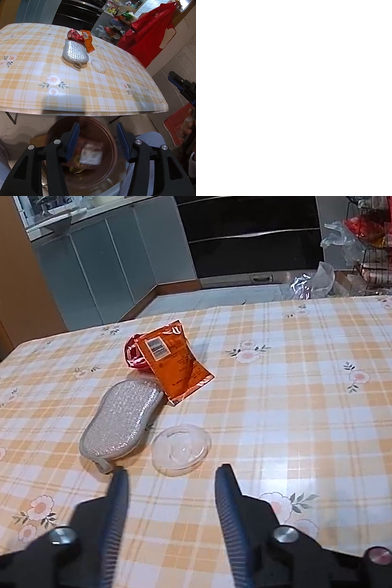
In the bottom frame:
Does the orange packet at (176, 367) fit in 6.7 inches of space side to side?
Yes.
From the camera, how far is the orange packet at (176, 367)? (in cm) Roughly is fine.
Approximately 47 centimeters.
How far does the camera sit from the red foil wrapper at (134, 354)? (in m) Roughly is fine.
Approximately 0.52 meters.
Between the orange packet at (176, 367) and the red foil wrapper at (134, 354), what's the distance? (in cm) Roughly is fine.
Approximately 9 centimeters.
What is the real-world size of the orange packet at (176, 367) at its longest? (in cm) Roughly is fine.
Approximately 11 centimeters.
